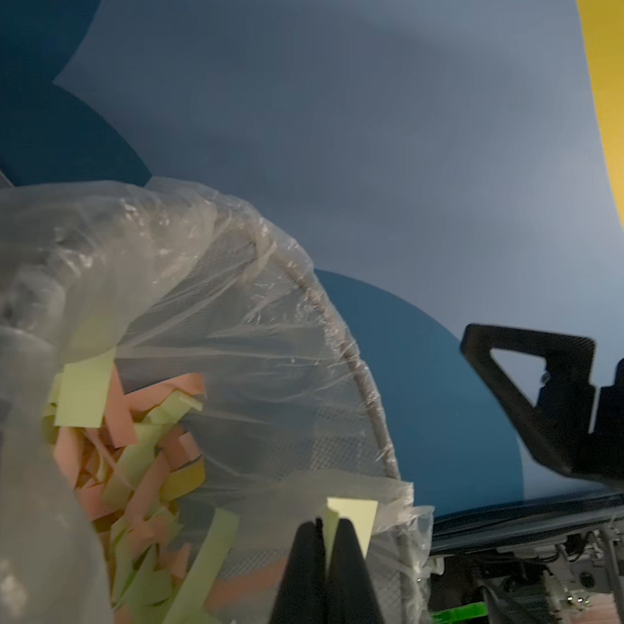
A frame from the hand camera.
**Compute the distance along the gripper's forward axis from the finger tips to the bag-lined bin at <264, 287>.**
About 143 millimetres.

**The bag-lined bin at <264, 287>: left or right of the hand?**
The bag-lined bin at <264, 287>? left.

